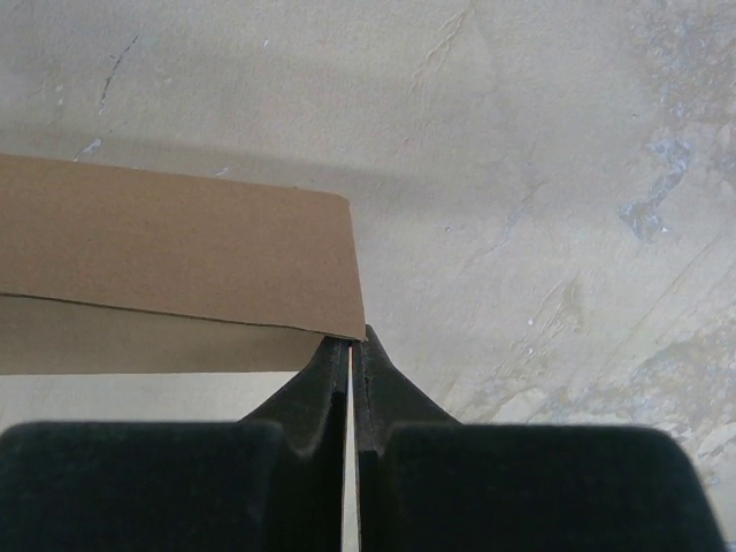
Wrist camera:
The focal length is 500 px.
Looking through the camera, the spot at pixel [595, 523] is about 3.0 cm away.
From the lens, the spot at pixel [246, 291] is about 12.8 cm away.
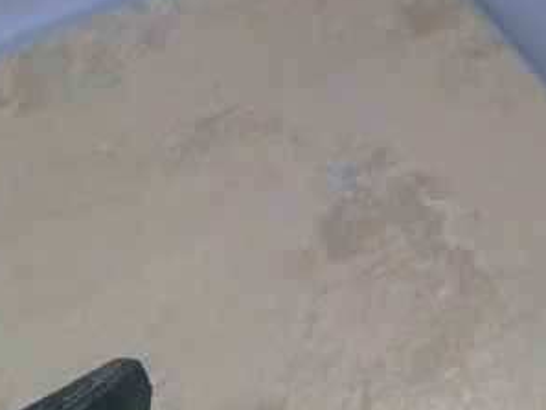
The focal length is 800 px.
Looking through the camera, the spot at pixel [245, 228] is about 51.8 cm away.
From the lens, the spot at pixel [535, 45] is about 55.3 cm away.
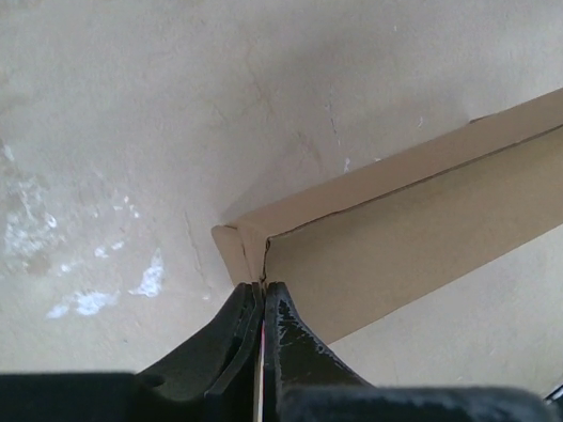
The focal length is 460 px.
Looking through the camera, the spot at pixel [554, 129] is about 19.0 cm away.
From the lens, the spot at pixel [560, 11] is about 29.8 cm away.
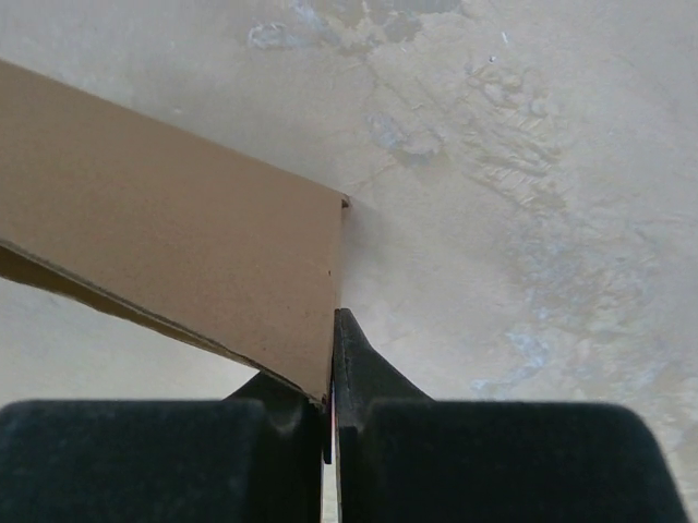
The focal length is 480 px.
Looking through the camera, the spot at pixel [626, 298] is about 29.1 cm away.
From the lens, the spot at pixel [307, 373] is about 9.2 cm away.
